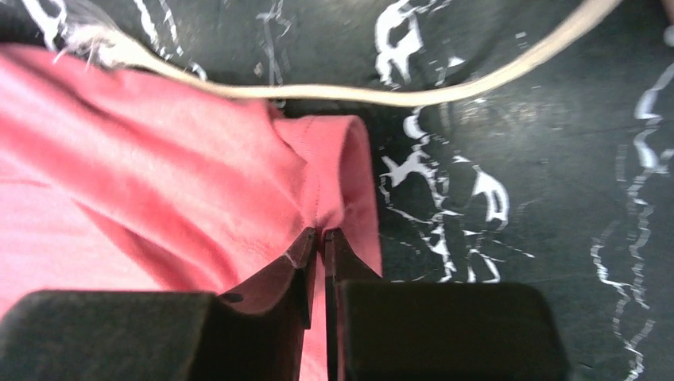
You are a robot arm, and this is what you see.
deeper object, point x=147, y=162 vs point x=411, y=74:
point x=147, y=162
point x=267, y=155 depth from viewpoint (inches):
5.9
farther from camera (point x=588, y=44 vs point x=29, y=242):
point x=29, y=242
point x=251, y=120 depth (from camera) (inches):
5.7
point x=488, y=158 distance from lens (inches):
5.5
